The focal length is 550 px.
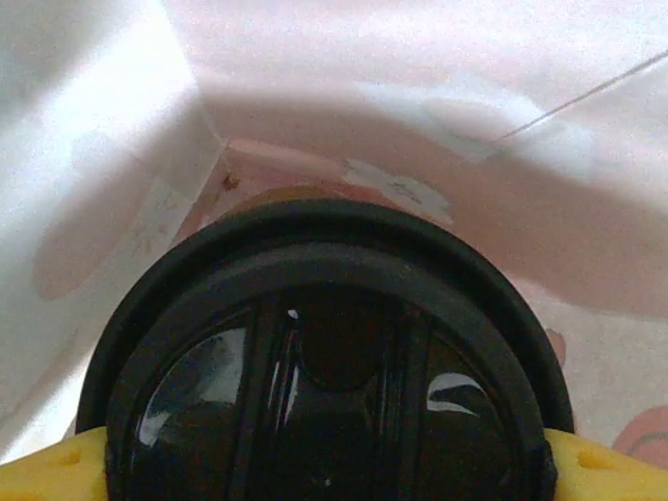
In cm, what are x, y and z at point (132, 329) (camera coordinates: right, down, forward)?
(-3.3, 1.3, 8.8)

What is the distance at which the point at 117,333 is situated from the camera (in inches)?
3.45

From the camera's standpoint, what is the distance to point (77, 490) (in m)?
0.07

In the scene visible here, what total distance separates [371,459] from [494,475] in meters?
0.02

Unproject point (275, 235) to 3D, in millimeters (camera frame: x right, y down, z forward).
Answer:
(-9, -2, 87)

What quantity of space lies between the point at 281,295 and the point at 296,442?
2.2 cm

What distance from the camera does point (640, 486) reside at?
0.07 meters

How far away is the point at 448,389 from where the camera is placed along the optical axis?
7.9 centimetres

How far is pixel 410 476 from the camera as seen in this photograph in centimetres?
7.7

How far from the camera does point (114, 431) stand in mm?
77

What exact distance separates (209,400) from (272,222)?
0.03 m

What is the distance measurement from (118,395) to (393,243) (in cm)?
4.8

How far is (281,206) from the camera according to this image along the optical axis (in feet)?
0.29

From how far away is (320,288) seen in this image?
0.08 meters

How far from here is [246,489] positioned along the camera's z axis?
7.5cm

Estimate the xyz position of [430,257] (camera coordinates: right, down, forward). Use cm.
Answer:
(1.6, 0.1, 9.1)
